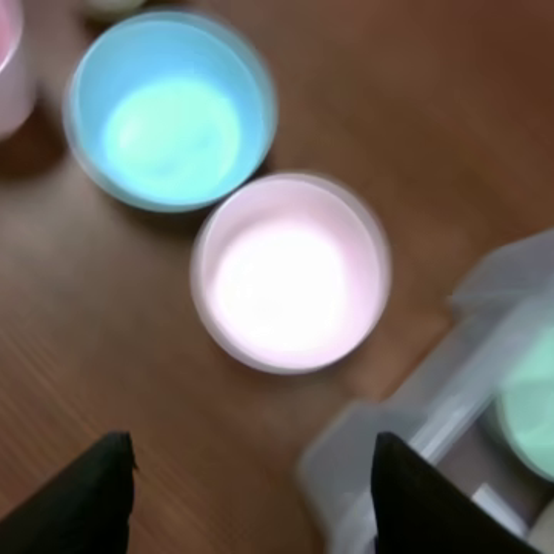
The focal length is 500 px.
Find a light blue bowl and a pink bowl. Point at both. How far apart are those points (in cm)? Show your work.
Light blue bowl: pixel (171, 97), depth: about 34.8 cm
Pink bowl: pixel (291, 274), depth: about 35.1 cm
Gap across the image: about 14.9 cm
Depth gap = 35.1 - 34.8 = 0.3 cm
Total distance = sqrt(gap across the image^2 + depth gap^2) = sqrt(14.9^2 + 0.3^2) = 14.9 cm
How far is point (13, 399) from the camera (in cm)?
31.2
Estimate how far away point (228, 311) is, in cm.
34.1
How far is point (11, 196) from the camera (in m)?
0.323
